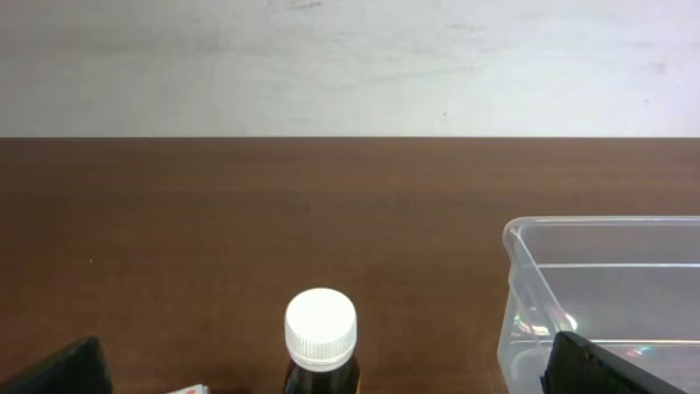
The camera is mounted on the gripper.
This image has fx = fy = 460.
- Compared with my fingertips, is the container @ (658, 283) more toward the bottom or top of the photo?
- Top.
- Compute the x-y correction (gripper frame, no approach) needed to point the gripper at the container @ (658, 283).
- Right 21 cm / down 10 cm.
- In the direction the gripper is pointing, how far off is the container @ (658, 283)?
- Approx. 16 cm.
